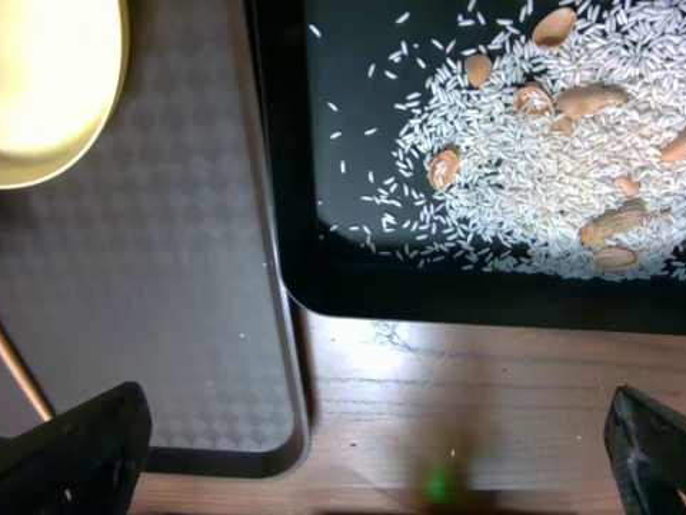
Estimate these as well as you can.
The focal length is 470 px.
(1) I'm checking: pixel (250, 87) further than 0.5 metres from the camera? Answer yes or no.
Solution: no
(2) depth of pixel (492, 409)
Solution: 0.294 metres
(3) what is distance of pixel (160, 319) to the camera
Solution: 0.304 metres
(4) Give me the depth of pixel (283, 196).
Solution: 0.228 metres
